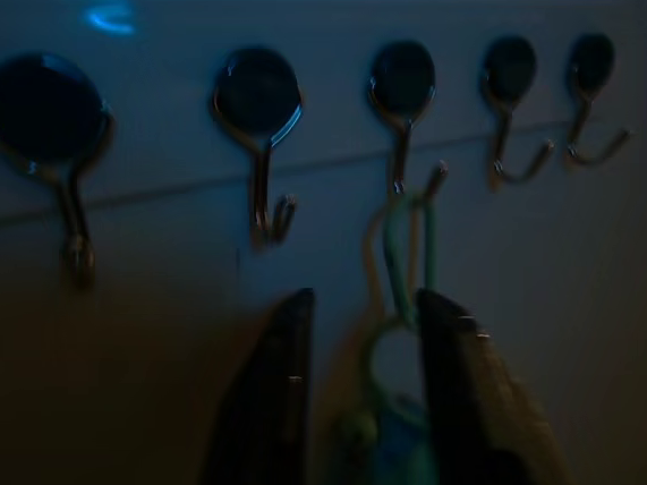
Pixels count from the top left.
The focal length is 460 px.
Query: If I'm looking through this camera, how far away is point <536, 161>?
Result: around 0.168 m
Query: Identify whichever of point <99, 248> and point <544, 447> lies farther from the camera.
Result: point <99, 248>
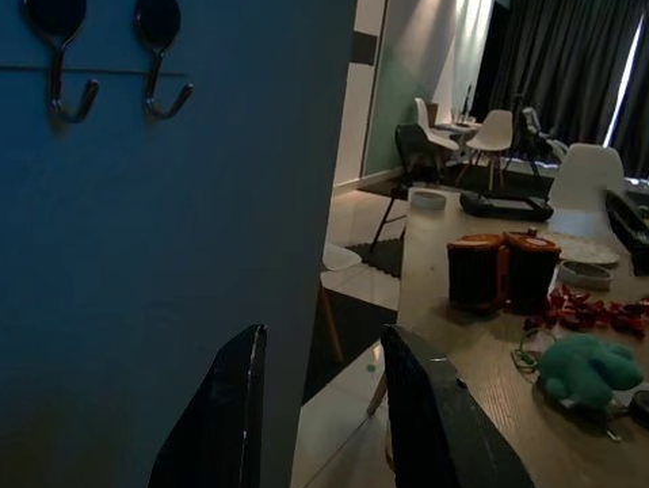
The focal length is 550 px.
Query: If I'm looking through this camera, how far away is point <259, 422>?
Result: around 0.082 m
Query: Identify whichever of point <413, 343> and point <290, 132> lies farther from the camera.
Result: point <290, 132>
